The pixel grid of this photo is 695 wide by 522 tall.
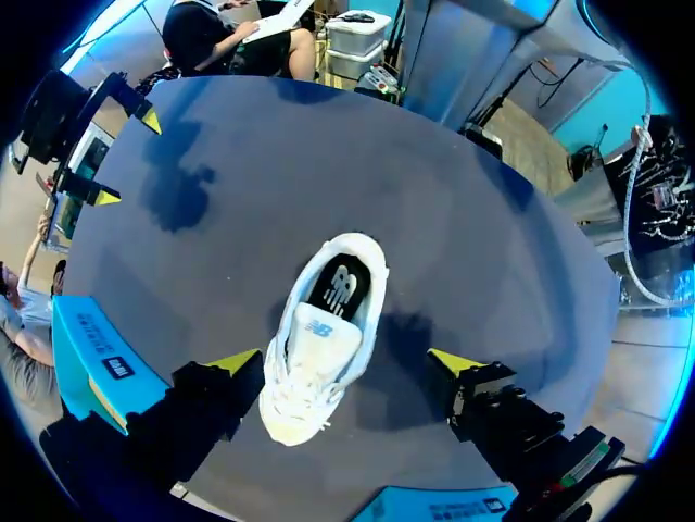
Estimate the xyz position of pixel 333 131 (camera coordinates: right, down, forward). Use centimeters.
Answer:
(-2.0, -22.7, 33.9)

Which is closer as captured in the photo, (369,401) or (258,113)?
(369,401)

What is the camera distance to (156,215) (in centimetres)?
32.0

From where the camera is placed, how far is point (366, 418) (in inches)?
11.19

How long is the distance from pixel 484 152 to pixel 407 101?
47.0cm

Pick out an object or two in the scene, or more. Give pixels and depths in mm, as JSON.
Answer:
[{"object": "shoe", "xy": [324, 352], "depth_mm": 209}]

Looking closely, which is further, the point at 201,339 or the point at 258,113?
the point at 258,113

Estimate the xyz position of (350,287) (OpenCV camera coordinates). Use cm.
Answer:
(0.5, 2.4, 25.7)

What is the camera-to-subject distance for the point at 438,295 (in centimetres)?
30.7

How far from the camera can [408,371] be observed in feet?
0.964

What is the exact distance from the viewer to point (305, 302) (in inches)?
9.17

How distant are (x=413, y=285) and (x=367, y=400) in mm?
178

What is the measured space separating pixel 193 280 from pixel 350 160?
0.311 m

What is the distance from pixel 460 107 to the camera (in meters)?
0.524

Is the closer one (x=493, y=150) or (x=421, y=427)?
(x=421, y=427)

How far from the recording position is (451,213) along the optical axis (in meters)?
0.322

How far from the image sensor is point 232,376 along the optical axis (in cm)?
7.3

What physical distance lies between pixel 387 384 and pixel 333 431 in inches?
4.39
